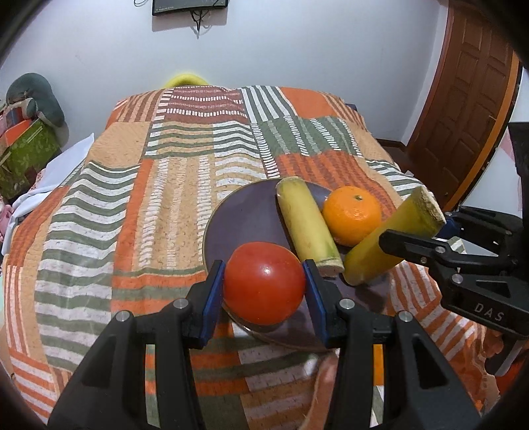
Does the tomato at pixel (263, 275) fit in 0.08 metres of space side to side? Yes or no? Yes.
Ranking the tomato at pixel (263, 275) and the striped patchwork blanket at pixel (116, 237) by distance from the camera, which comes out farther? The striped patchwork blanket.
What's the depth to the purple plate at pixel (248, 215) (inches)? 8.3 inches.
